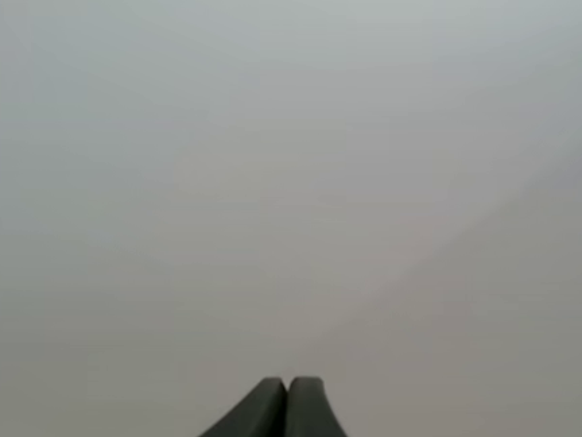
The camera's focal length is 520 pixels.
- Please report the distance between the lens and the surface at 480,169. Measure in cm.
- 37.7 centimetres
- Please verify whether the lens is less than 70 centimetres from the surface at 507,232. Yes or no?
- yes
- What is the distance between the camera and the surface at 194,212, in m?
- 0.391 metres
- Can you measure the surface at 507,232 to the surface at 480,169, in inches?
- 2.1 inches
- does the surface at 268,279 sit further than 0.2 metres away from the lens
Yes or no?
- yes
